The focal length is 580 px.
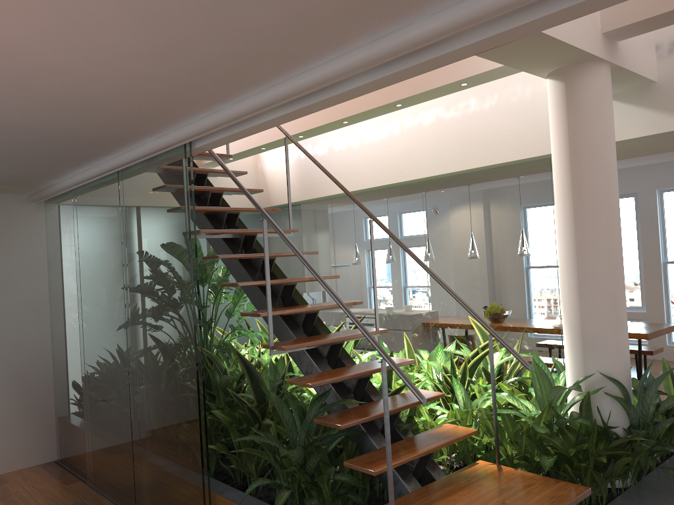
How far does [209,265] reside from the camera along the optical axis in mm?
4739

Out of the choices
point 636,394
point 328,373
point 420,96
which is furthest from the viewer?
point 420,96

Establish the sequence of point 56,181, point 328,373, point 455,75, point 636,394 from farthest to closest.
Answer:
1. point 56,181
2. point 455,75
3. point 636,394
4. point 328,373

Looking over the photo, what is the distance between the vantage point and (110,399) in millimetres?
4067

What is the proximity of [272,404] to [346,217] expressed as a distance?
2.53 metres

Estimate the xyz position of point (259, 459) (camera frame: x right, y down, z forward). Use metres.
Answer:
(-0.43, 1.15, 3.25)

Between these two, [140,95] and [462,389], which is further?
[462,389]

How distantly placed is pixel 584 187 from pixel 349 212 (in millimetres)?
2976

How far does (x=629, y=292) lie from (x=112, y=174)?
7.29 m

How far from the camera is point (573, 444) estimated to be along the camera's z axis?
2853 mm

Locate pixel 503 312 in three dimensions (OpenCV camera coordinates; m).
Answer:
(1.30, 0.47, 4.55)

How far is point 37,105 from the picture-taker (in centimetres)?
250

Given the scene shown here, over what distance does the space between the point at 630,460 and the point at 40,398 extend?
4616 millimetres

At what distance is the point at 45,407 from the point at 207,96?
12.6 feet

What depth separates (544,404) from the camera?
10.0 ft

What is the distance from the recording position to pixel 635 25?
2.95 meters

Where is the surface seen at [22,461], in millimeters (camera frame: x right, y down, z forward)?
(-2676, 1779, 4970)

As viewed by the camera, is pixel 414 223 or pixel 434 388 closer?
pixel 434 388

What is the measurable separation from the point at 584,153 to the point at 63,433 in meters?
4.61

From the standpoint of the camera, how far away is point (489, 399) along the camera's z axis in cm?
382

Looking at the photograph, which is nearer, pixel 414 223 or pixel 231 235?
pixel 231 235

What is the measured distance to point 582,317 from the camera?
3094 millimetres

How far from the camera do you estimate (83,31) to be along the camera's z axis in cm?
177
